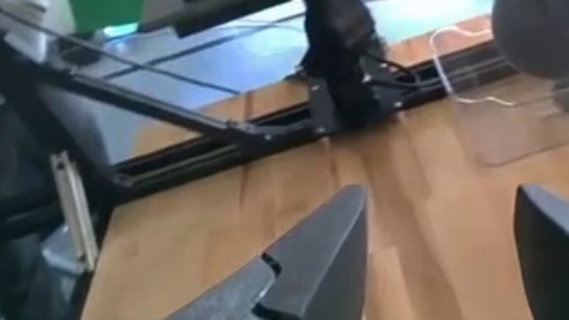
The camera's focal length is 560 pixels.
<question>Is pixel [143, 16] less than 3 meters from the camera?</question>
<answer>yes</answer>
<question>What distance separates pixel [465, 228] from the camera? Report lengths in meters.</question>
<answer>0.568 meters</answer>
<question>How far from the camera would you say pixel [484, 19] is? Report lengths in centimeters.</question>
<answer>82.7 centimeters</answer>
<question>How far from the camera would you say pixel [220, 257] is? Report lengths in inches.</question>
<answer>27.0 inches</answer>
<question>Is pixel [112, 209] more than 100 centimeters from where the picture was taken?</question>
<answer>no</answer>
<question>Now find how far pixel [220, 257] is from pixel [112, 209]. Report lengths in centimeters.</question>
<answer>22.9 centimeters</answer>
